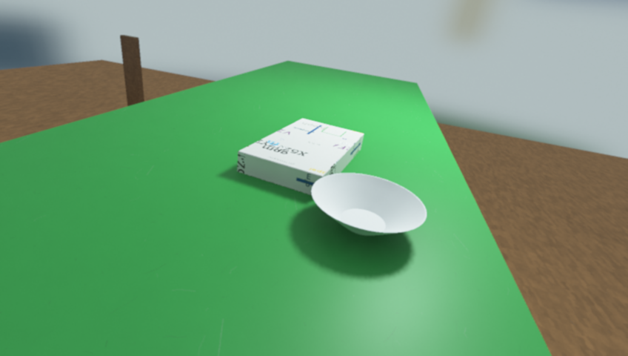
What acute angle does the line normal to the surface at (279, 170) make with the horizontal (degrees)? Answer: 0°.
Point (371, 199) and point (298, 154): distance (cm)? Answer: 10 cm.
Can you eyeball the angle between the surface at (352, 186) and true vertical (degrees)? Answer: 50°.
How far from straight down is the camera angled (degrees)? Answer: 64°.
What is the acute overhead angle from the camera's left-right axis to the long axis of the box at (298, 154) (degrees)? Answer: 68°.
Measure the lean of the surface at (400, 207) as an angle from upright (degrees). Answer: 50°.
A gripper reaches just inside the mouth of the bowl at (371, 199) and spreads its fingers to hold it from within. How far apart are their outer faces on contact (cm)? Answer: 11 cm.
